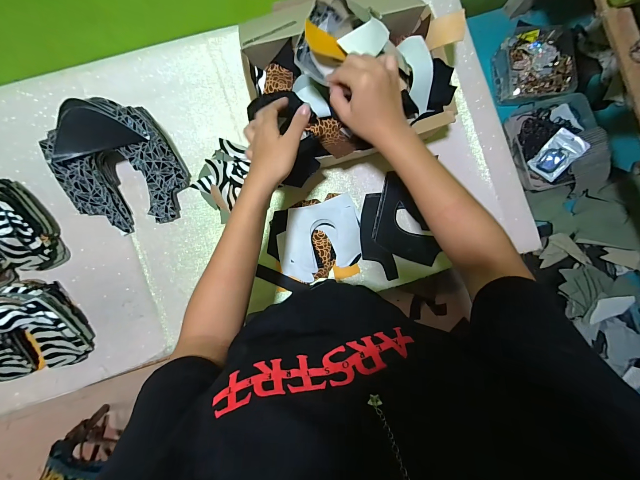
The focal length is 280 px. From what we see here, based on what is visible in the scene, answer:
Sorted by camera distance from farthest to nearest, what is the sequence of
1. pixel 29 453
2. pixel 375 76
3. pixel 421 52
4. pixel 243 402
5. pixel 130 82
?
1. pixel 29 453
2. pixel 130 82
3. pixel 421 52
4. pixel 375 76
5. pixel 243 402

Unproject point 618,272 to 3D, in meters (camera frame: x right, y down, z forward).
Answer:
(0.716, 0.078, 0.673)

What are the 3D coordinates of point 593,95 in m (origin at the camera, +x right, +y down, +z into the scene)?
(0.711, -0.376, 0.729)

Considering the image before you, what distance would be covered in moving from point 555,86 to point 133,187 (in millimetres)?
952

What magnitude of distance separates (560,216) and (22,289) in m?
1.145

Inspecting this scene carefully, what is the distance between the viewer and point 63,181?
48.7 centimetres

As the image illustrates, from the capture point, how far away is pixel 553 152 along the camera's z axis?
62.7 cm

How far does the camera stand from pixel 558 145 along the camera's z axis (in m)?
0.622

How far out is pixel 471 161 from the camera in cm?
56.2

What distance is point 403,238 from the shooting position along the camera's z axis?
0.562 m

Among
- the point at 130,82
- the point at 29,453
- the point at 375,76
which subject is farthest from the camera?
the point at 29,453

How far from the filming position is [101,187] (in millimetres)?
506

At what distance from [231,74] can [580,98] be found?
791 mm

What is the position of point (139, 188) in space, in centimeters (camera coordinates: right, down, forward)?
(-35.7, -10.2, 55.6)

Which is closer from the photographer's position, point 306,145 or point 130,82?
point 306,145

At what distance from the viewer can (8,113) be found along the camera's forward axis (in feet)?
1.797

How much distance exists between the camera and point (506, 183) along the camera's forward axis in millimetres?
560

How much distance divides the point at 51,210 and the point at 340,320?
0.602m

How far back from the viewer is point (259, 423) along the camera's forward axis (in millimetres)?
184

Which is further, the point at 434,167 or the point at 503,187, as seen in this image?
the point at 503,187

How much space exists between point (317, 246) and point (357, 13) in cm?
38.3

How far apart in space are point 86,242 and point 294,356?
54.6 centimetres

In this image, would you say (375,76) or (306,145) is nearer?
(375,76)
